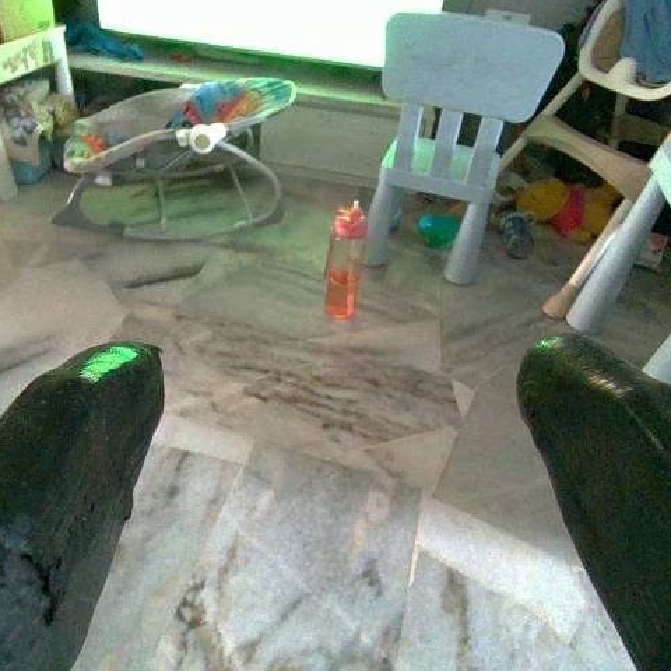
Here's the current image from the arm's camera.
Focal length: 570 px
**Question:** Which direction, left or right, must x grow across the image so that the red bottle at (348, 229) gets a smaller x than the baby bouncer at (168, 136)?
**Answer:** left

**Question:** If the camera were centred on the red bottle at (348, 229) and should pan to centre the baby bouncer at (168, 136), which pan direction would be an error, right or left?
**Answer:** right

